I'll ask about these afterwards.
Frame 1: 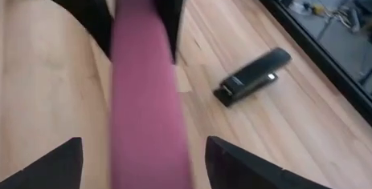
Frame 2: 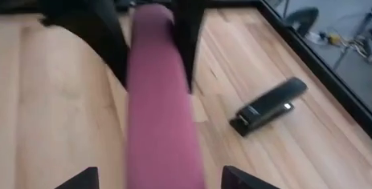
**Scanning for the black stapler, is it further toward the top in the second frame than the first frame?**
No

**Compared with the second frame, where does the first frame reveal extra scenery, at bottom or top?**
Bottom

